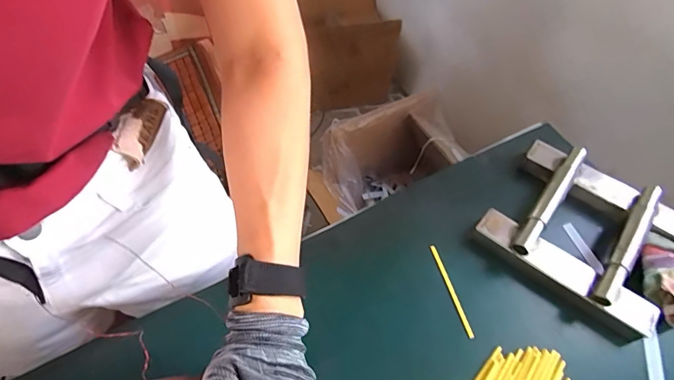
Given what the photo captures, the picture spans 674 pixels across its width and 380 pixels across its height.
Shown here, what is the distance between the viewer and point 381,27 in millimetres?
1324

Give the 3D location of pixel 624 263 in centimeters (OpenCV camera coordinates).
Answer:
(30.2, 7.9, 44.8)

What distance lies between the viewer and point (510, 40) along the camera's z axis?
1171 millimetres

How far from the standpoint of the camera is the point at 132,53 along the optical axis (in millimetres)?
312

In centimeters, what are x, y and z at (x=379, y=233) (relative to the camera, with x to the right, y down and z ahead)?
(5.0, 5.3, 49.5)

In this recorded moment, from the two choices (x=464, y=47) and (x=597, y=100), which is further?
(x=464, y=47)

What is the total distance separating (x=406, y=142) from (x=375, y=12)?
2.086 feet

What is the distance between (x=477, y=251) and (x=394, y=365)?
6.63 inches

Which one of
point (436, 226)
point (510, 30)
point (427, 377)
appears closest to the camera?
point (427, 377)

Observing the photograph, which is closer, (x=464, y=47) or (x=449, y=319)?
(x=449, y=319)

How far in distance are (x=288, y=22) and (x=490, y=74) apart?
1089mm

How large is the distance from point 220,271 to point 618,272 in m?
0.445

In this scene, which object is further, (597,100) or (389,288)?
(597,100)

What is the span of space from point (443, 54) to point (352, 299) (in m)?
1.131

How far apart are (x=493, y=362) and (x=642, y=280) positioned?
19.7cm

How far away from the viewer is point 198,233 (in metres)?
0.489

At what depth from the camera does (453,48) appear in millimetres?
1336

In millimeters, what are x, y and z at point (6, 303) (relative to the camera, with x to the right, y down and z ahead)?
(-316, 109, 370)

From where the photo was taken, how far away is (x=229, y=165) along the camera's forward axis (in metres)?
0.320

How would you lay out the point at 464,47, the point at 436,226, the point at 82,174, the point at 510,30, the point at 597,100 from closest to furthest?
the point at 82,174
the point at 436,226
the point at 597,100
the point at 510,30
the point at 464,47

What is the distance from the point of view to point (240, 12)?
0.880 feet

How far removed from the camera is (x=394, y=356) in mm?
431

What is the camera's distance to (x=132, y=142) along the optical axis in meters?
0.318
